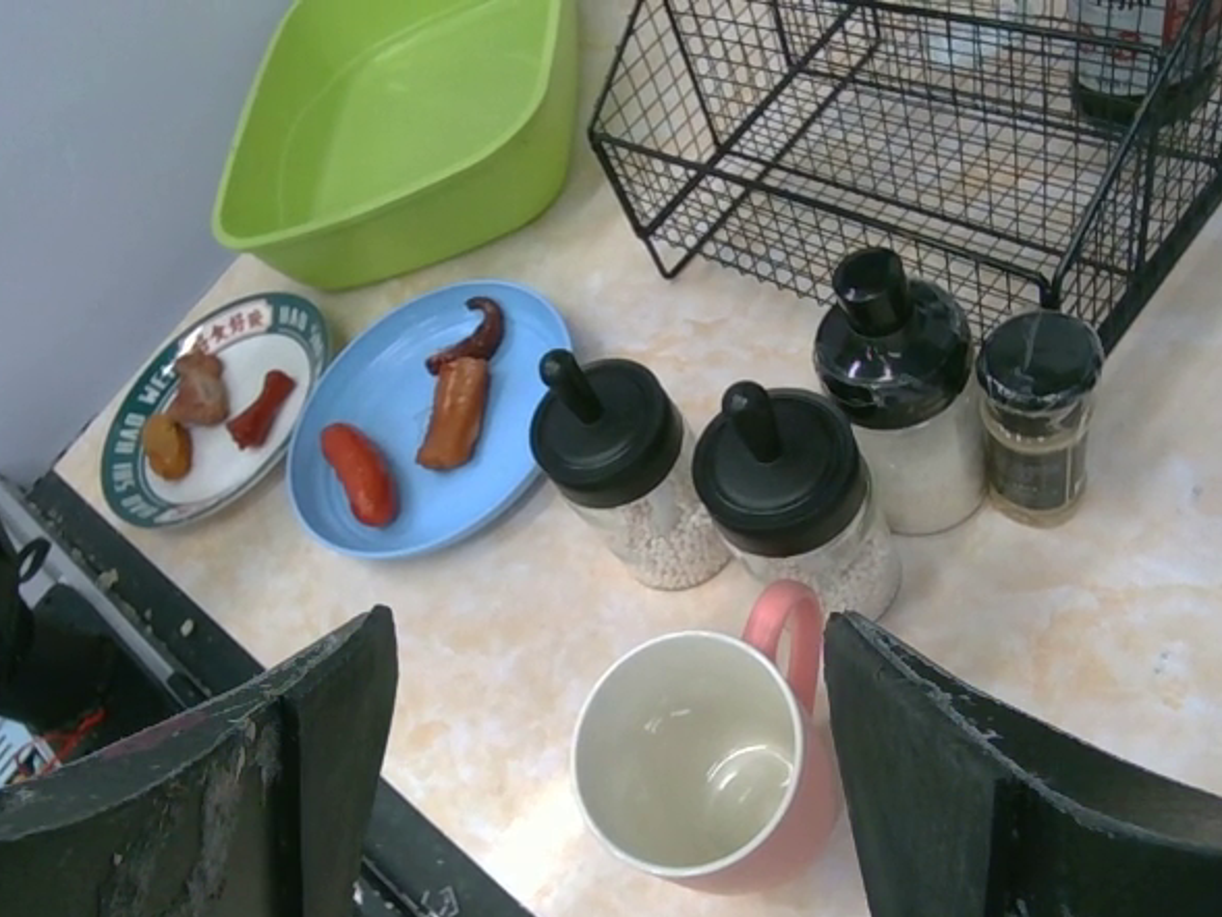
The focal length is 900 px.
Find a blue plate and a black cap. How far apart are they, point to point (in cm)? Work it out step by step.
Blue plate: pixel (372, 393), depth ≈ 59.4 cm
Black cap: pixel (783, 482), depth ≈ 32.3 cm
Offset in the image plane ≈ 23.6 cm
Depth offset = 59.4 - 32.3 = 27.1 cm
Straight-line distance = √(offset in the image plane² + depth offset²) = √(23.6² + 27.1²) = 35.9 cm
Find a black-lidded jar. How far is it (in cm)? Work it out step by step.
Position in the image: (1038, 368)
Edge pixels: (982, 409), (1087, 424)
Apparent size = √((1087 - 982)² + (424 - 409)²) = 106 px
True size ≈ 3.7 cm
Distance from the camera = focal length × true size / apparent size = 900 × 3.7 / 106 = 31.4 cm
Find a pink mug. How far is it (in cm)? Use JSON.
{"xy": [702, 766], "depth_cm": 37.6}
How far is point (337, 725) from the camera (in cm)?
11.7
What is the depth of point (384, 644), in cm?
14.1
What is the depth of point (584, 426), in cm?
37.0
